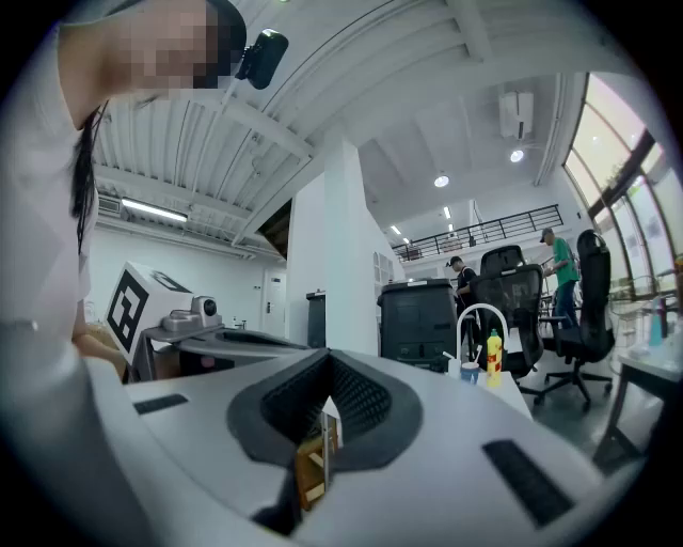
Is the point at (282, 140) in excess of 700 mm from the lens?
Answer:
Yes.
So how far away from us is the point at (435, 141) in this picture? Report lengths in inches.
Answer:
Somewhere near 125.0 in.
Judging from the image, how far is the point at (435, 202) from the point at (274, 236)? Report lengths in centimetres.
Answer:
The distance is about 537.4 cm.
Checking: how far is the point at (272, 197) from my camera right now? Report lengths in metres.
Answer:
Maybe 1.958 m.
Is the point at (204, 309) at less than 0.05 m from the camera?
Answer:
No.
